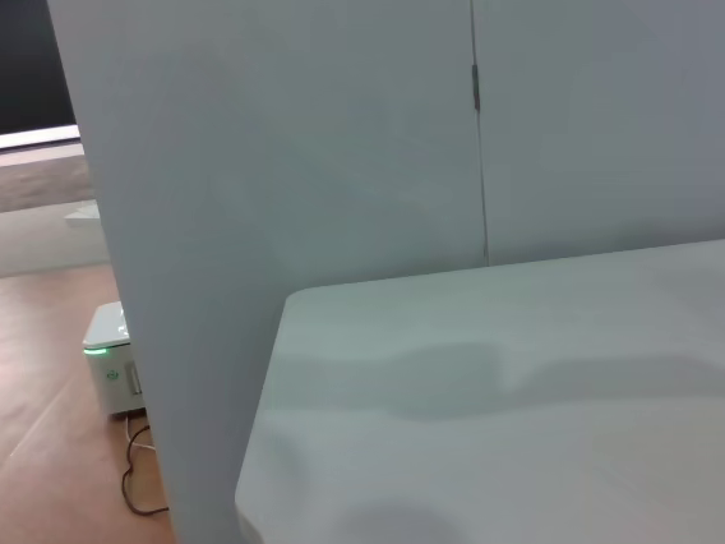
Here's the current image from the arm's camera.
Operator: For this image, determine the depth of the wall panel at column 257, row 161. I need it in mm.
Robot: 736 mm
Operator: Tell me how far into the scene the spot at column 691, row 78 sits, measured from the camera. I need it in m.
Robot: 0.760 m
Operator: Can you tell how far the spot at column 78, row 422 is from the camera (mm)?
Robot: 2050 mm
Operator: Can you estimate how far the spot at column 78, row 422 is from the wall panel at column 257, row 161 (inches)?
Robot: 61.1 in
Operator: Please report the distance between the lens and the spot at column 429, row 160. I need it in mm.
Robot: 751 mm
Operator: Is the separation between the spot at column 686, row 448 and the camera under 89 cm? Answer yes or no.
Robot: yes
